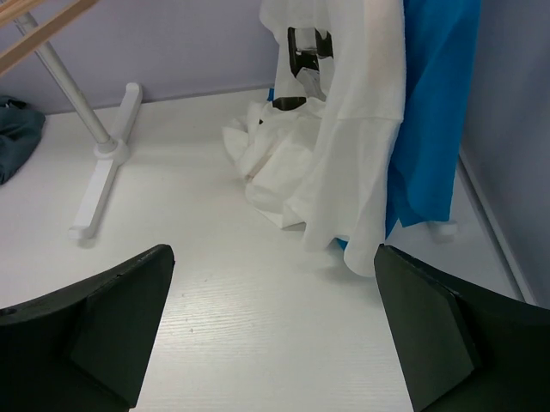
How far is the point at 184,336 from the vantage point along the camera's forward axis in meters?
0.43

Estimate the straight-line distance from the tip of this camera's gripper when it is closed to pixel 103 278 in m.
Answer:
0.07

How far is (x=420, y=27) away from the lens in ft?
0.72

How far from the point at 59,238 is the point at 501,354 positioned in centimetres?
61.8

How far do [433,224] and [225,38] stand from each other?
49.5 centimetres

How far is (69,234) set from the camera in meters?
0.52

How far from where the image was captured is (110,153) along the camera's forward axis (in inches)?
23.72

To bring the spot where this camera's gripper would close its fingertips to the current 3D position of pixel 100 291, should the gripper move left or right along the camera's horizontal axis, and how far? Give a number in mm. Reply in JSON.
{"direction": "left", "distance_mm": 47}

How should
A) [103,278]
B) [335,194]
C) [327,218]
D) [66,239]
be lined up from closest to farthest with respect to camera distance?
1. [103,278]
2. [335,194]
3. [327,218]
4. [66,239]

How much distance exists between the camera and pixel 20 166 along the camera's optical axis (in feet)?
2.14

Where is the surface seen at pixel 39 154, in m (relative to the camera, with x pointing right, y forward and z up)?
(-0.465, 0.669, 0.101)

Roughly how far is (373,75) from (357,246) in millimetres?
182

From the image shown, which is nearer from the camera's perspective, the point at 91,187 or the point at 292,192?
the point at 292,192

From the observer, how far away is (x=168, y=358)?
420 millimetres

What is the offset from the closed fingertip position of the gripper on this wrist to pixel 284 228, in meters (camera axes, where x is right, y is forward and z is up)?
(0.019, 0.357, -0.015)

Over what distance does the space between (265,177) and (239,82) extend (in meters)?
0.32

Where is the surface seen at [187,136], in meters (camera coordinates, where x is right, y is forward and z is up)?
(-0.161, 0.645, 0.131)

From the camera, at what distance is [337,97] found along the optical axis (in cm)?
28.8

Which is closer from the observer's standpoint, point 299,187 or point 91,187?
point 299,187

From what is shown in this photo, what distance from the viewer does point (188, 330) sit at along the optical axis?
17.21 inches

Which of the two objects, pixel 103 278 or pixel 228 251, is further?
pixel 228 251

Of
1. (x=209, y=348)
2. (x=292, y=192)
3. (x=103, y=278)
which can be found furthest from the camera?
(x=292, y=192)

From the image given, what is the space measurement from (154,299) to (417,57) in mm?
223

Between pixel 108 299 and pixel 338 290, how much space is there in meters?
0.38

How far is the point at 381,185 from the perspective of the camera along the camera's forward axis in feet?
0.95

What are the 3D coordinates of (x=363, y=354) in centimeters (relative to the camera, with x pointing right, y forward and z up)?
(10.8, 39.6, -17.7)

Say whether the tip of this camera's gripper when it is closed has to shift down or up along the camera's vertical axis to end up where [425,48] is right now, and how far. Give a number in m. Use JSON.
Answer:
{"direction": "up", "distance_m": 0.123}
